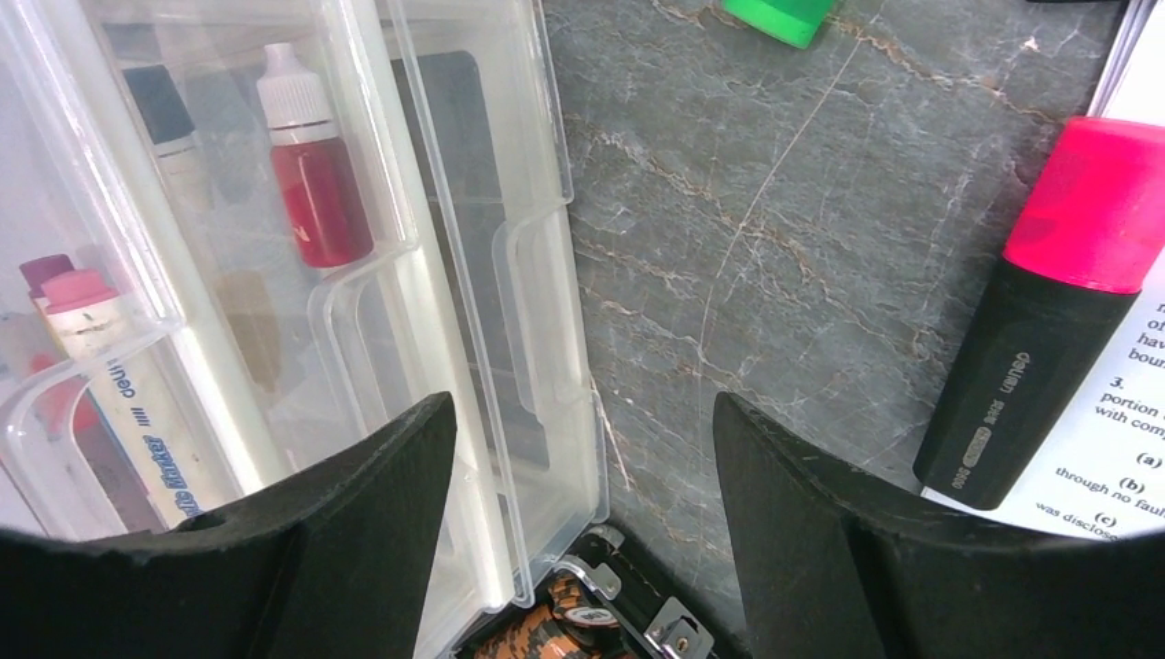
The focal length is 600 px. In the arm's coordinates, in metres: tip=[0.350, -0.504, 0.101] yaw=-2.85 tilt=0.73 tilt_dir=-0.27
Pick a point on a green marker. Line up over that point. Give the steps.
Green marker: at (794, 30)
Where the gripper would land: (728, 289)
Offset right in the picture ≈ 0.014 m
Offset up in the picture ≈ 0.081 m
Picture right, in the arm's axes = (cos(yaw), sin(yaw)) = (cos(-2.85), sin(-2.85)) = (-0.958, -0.287)
Picture up, in the arm's axes = (-sin(yaw), cos(yaw)) = (0.287, -0.958)
Move = offset right · picture right + offset up · picture up = 0.014 · (-0.958, -0.287) + 0.081 · (0.287, -0.958) = (0.010, -0.082) m
Target = tip + move = (0.350, -0.504) + (0.010, -0.082) = (0.360, -0.586) m
Length of the move = √(0.010² + (-0.082)²) = 0.083 m
Lined up to begin with (within 0.02 m)? 0.083 ≥ 0.02, so no
